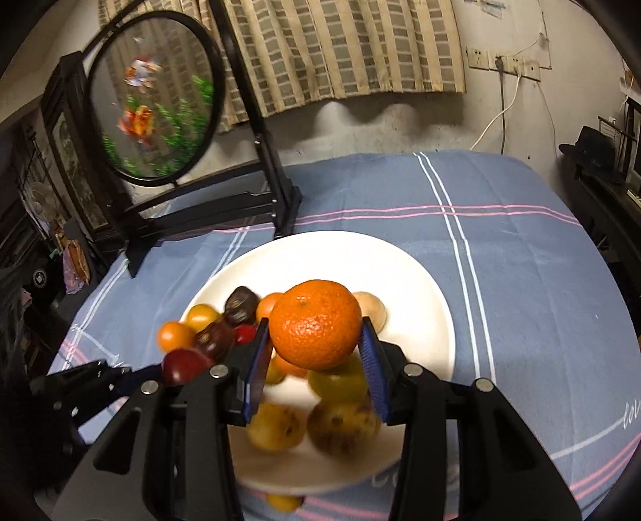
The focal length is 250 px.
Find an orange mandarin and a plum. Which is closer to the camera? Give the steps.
Orange mandarin: pixel (314, 323), depth ≈ 9.8 cm
Plum: pixel (182, 365), depth ≈ 11.9 cm
Depths: 9.8 < 11.9
Answer: orange mandarin
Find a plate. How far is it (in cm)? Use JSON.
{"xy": [412, 289], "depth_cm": 20.6}
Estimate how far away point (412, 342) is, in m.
0.183
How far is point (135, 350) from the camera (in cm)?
25.0
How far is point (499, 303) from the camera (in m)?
0.177
